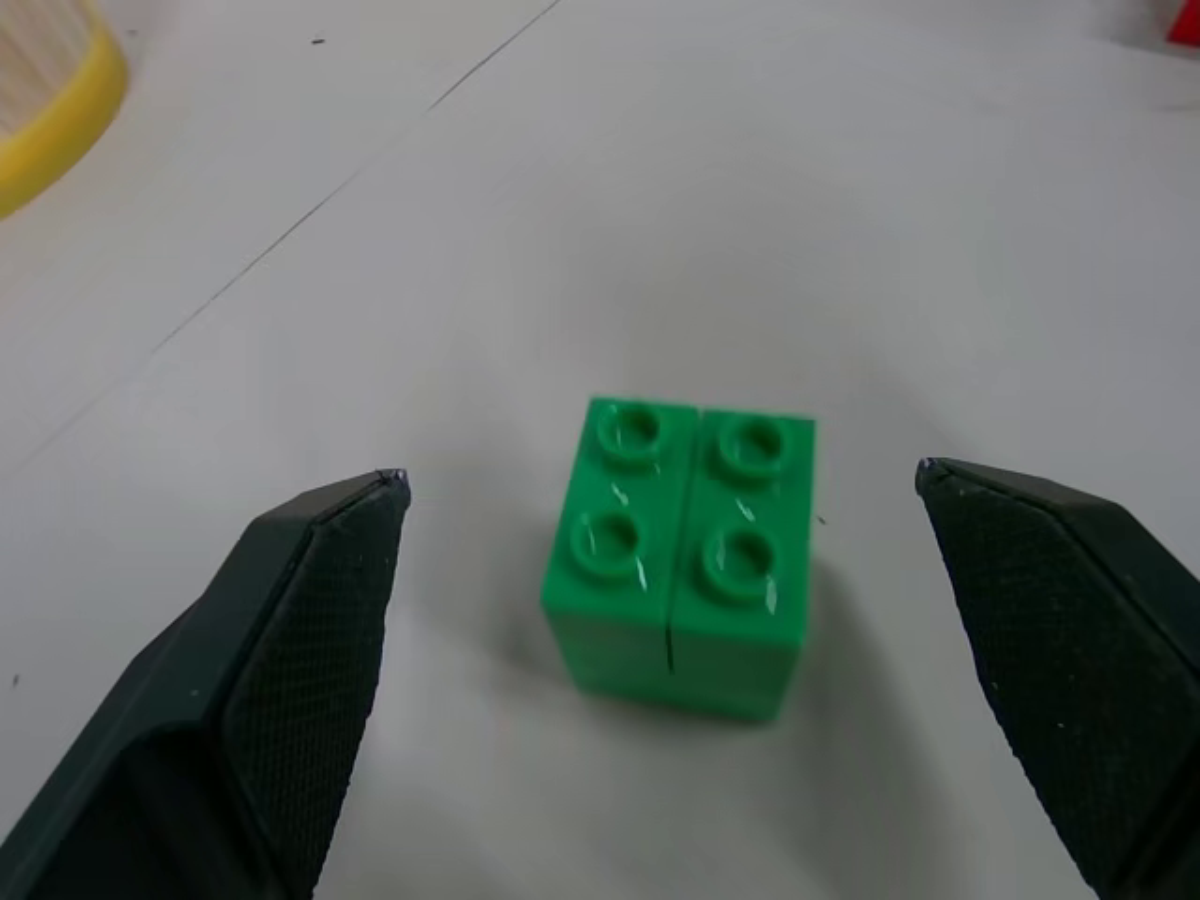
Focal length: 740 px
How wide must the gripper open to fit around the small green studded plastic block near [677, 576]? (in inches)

Approximately 1.2 in

